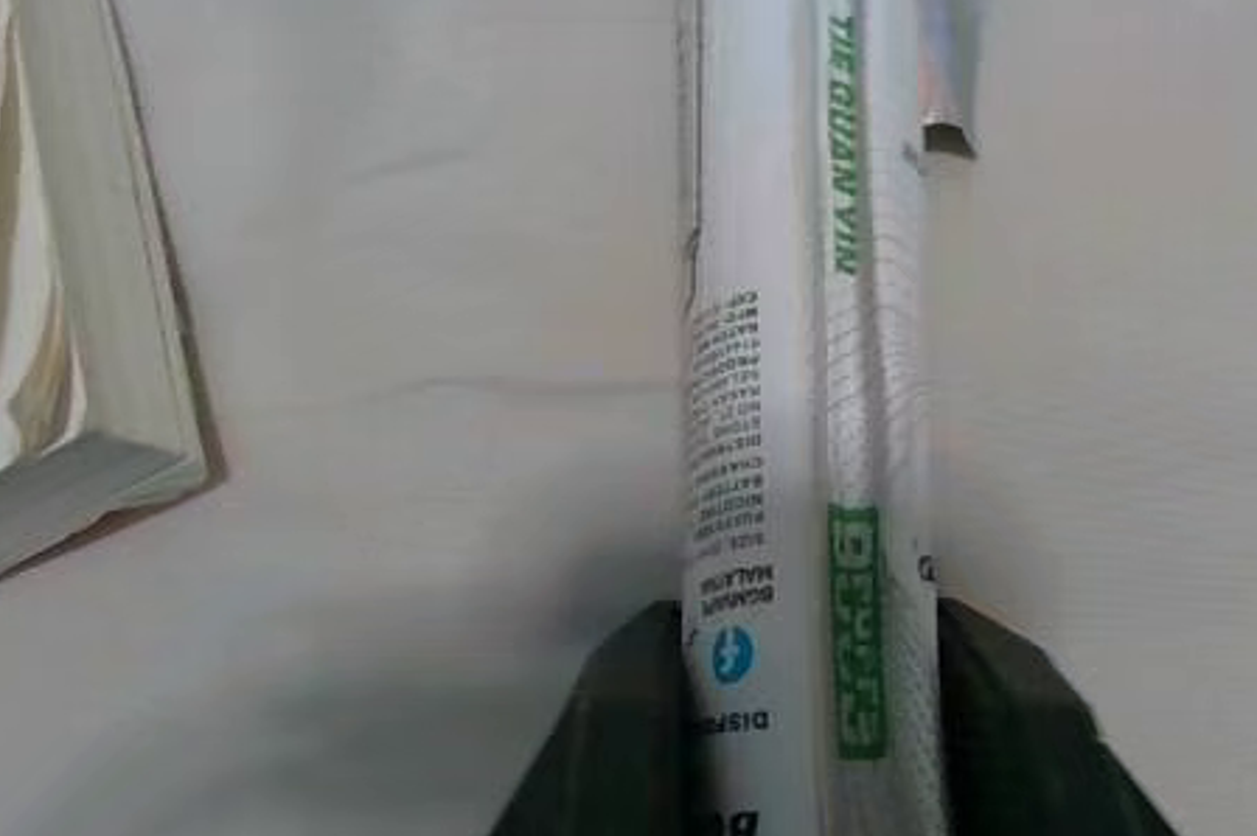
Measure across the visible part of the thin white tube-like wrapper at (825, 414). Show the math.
True span ≈ 2.1 cm
Opposite edges: (684, 422), (923, 409)
Apparent span = √((923 - 684)² + (422 - 409)²) = 239 px
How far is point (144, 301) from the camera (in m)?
0.114
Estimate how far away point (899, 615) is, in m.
0.089
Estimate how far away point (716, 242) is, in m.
0.102
